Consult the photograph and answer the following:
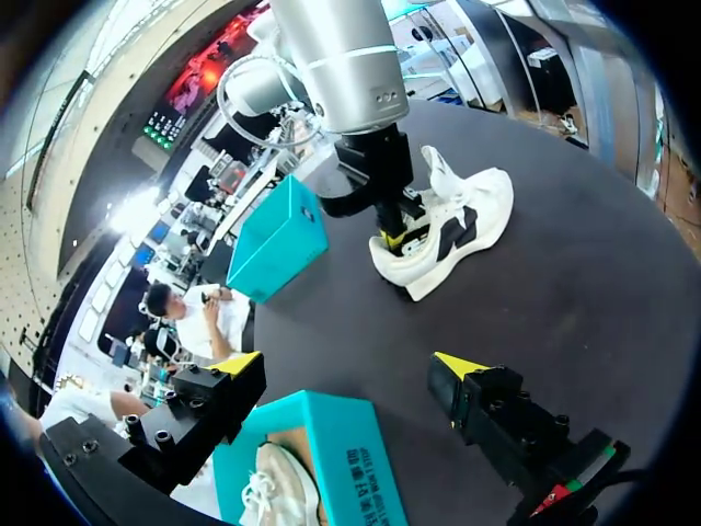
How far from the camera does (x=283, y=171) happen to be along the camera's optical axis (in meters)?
2.420

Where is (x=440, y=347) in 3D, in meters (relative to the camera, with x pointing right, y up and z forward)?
(0.136, -0.116, 0.306)

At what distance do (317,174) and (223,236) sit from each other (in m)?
1.768

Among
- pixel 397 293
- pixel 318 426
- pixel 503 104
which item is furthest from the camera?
pixel 503 104

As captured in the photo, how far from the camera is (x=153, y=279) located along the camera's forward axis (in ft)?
15.091

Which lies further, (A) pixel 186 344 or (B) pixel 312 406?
(A) pixel 186 344

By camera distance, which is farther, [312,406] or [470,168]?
[470,168]

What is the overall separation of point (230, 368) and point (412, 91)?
14.199 ft

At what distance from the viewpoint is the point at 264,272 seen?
0.624m

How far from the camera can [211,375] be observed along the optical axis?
0.065 meters

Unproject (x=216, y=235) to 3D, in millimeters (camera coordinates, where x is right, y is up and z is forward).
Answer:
(-1640, 417, 2536)

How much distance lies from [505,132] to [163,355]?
4630 mm

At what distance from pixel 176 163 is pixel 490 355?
7.253m

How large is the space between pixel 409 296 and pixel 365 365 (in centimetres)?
14.1

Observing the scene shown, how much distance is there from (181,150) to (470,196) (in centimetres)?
705.8

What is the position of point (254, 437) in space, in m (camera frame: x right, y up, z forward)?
(-0.205, -0.370, 0.377)

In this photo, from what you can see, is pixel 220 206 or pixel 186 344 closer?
pixel 186 344

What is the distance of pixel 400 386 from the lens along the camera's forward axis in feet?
1.024

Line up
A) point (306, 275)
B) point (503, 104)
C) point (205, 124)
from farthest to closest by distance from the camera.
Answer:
point (205, 124) → point (503, 104) → point (306, 275)

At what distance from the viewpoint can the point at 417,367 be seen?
312mm

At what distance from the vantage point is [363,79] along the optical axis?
0.143 m

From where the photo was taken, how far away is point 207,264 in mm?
1858

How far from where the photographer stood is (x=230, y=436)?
59mm
